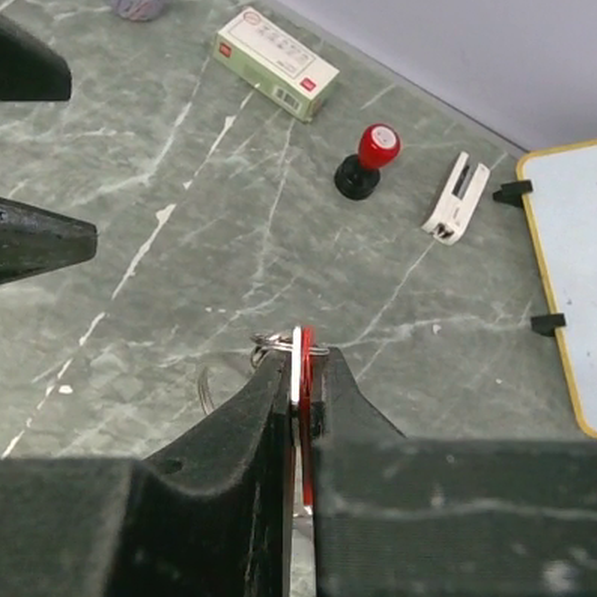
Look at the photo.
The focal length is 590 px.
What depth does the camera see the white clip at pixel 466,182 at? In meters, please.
Its depth is about 0.597 m.
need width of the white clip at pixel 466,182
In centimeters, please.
3.6 cm wide.
